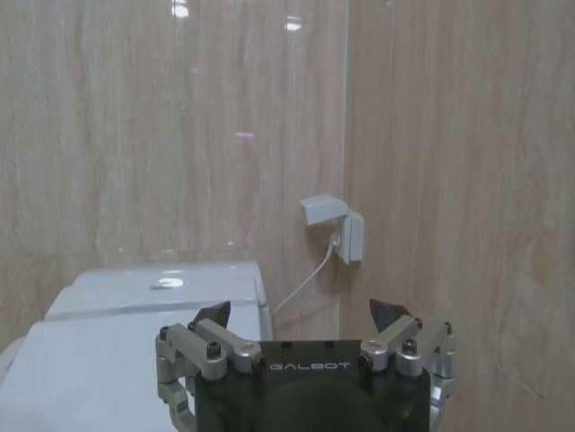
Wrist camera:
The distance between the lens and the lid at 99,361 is 0.438 m.
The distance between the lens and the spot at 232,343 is 0.147 m.
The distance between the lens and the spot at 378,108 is 0.694 m.
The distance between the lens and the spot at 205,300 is 0.547 m.
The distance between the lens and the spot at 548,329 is 0.323 m.
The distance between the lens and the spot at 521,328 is 0.353 m.
